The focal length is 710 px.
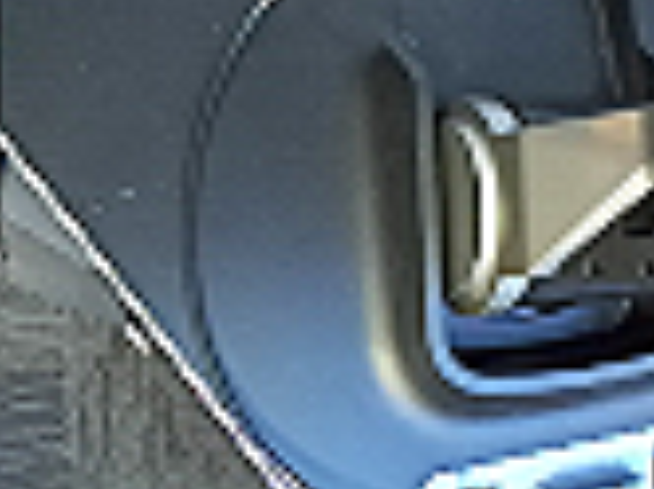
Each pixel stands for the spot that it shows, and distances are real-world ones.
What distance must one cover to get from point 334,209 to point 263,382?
11.5cm

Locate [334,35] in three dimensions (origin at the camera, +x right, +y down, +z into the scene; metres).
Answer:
(0.006, -0.134, 0.462)

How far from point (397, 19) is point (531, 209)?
0.208 metres

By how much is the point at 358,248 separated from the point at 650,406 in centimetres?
23.7

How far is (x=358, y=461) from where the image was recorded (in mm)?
430

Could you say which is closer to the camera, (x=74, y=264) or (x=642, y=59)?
(x=74, y=264)

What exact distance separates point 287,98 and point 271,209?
7.1cm

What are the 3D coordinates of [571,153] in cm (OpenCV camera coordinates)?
(11.1, -4.1, 30.9)

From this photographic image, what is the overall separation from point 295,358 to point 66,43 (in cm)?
21.7

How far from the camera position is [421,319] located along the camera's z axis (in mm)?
424

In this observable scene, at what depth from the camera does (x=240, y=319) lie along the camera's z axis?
1.407ft

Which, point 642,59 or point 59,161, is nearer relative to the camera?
point 59,161

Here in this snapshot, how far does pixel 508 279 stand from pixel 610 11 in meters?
0.292

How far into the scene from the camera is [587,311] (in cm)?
50.4

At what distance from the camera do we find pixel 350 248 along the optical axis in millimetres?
452

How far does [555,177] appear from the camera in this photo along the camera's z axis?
1.048 feet

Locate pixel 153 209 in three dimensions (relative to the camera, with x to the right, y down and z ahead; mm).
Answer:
(-97, -20, 423)

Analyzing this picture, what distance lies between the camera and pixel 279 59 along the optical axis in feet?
1.480

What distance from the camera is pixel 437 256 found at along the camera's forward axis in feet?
1.348

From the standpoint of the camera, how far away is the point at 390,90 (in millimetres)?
453
